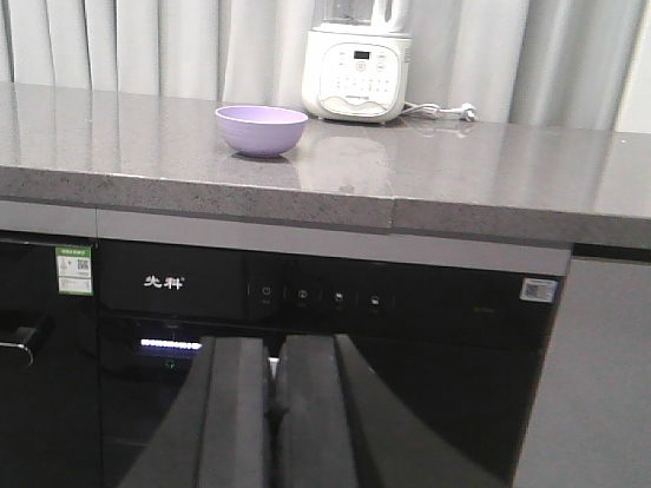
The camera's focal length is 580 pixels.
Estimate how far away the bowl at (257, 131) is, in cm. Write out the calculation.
True span ≈ 11.4 cm
Edges: (221, 131), (303, 131)
Span in the image = 303 - 221 = 82 px
Distance = focal length × true span / span in the image = 580 × 11.4 / 82 = 80.6 cm
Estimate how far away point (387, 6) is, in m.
1.099
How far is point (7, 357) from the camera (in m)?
0.753
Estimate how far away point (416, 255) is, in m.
0.730
